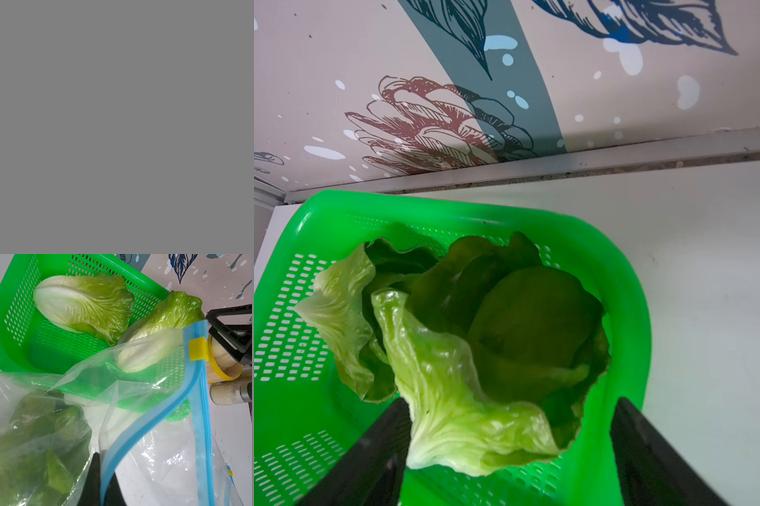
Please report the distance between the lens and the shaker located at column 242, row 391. 18.2 inches.
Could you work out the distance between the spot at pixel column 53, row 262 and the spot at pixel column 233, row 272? 20.4 inches.
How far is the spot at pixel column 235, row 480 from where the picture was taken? 20.2 inches.
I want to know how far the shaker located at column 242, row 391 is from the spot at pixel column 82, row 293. 19.0 inches.
